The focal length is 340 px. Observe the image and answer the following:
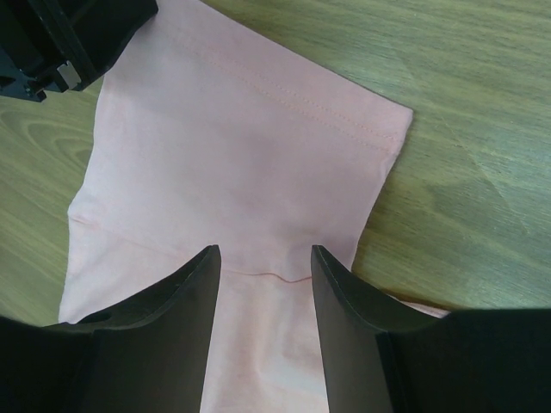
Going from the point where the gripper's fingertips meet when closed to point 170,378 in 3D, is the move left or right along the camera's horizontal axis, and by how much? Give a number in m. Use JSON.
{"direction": "left", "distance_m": 0.020}

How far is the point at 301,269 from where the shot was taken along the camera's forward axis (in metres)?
0.199

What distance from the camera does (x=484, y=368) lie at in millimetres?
31

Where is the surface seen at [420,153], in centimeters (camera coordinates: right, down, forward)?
(6.8, -2.6, 15.9)

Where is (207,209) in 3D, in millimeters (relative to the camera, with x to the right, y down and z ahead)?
(-45, 1, 216)

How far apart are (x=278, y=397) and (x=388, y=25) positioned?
22.5 cm

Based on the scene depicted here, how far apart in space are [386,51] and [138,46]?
0.494 feet

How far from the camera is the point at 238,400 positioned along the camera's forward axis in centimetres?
24.0

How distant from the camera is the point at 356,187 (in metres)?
0.175

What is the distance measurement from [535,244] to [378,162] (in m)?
0.078

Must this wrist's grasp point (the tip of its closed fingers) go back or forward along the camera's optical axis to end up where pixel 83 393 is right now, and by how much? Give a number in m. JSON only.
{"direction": "back", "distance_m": 0.097}

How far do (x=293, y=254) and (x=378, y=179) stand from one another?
0.215 feet

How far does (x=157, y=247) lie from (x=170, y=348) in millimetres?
173

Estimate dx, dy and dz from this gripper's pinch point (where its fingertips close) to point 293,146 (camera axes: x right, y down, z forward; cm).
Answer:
(1.4, -5.3, 3.5)

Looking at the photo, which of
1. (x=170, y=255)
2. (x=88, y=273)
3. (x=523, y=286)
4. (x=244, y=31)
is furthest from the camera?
(x=88, y=273)

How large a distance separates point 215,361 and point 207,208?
0.115 meters

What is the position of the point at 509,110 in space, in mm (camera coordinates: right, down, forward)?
(98, -41, 141)

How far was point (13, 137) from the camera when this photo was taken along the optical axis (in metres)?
0.283

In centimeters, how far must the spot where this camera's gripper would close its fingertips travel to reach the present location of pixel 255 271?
6.7

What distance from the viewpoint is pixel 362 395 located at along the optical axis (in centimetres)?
6.9

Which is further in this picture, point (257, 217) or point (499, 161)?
point (257, 217)

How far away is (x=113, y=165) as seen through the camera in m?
0.242

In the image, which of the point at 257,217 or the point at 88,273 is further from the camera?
the point at 88,273

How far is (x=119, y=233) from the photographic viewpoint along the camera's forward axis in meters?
0.256

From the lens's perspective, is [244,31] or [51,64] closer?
[51,64]

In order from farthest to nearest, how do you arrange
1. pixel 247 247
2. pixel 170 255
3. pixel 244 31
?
1. pixel 170 255
2. pixel 247 247
3. pixel 244 31

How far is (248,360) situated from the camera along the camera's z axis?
0.229m
